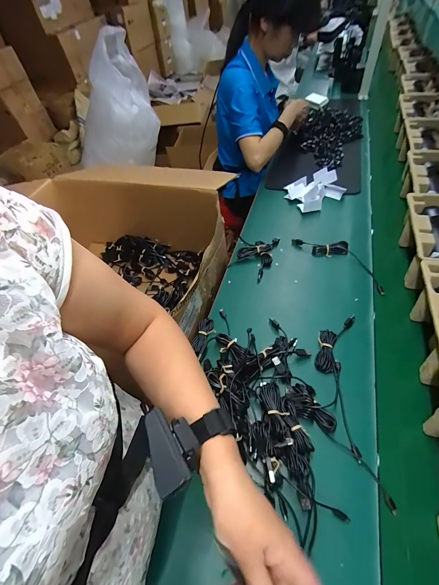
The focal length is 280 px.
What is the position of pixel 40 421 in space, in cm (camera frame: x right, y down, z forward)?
(-10.4, 7.5, 16.4)

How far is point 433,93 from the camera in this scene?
111.2 centimetres

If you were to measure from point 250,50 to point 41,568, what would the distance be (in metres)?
1.198

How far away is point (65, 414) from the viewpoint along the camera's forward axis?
0.178 m

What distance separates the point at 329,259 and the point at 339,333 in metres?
0.224

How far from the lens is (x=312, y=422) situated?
488 millimetres

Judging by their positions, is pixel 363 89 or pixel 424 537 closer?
pixel 424 537

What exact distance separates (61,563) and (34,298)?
0.162 meters

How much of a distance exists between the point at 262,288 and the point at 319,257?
0.180m

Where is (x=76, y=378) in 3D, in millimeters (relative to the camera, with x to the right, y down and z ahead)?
(-95, 57, 187)

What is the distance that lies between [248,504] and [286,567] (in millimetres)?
50

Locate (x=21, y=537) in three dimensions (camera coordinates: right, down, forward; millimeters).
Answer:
(-107, 133, 152)

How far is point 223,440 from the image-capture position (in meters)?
0.260

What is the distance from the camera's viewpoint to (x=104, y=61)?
66.85 inches

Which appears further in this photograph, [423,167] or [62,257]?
[423,167]

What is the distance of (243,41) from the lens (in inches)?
35.69

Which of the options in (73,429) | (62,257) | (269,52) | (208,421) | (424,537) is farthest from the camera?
(269,52)

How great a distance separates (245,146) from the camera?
3.076ft

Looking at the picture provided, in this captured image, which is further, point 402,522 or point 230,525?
point 402,522

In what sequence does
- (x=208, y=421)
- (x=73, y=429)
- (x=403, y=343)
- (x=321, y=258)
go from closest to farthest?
1. (x=73, y=429)
2. (x=208, y=421)
3. (x=403, y=343)
4. (x=321, y=258)

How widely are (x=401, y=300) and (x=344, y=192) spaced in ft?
1.360

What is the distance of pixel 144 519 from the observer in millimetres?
302

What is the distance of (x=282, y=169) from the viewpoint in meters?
1.066
